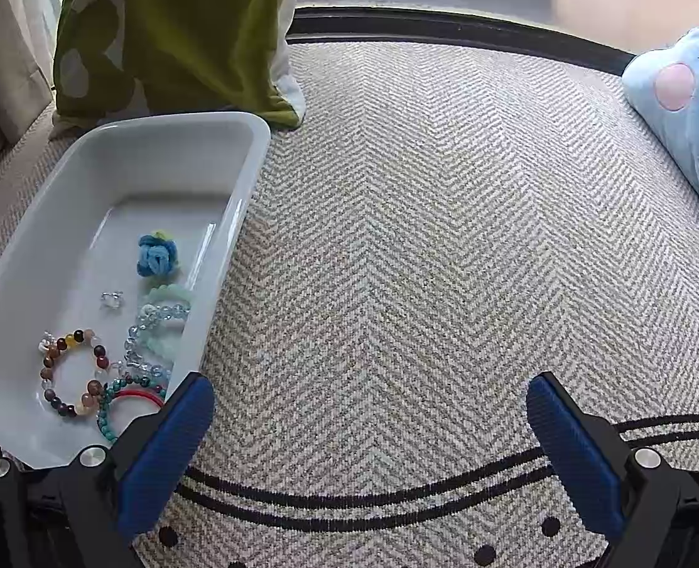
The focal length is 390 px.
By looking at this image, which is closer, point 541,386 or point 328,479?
point 541,386

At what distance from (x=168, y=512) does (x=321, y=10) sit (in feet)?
2.101

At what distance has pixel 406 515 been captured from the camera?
200mm

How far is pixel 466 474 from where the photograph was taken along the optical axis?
0.210 m

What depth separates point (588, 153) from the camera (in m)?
0.356

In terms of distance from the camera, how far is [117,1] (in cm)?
29.2

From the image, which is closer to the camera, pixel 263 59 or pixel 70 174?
pixel 70 174

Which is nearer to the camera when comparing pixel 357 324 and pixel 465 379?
pixel 465 379

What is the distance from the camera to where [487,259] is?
11.34 inches

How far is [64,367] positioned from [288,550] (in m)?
0.221

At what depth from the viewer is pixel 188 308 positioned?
270mm

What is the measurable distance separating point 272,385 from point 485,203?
22.9 cm

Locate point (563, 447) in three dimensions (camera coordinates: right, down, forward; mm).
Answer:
(55, 43, 83)

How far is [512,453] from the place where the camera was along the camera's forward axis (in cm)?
21.4

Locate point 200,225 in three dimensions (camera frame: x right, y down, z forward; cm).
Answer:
(-12.8, -4.9, 31.3)

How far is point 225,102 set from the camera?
0.351 m

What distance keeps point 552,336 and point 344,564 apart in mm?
210

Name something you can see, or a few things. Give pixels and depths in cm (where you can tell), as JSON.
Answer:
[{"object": "blue knitted flower", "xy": [156, 253], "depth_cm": 26.9}, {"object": "brown bead bracelet", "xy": [71, 376]}, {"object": "white rectangular dish", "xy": [54, 234], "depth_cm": 26.7}, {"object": "small silver ring", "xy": [112, 299]}, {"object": "mat", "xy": [432, 267], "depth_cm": 28.6}]
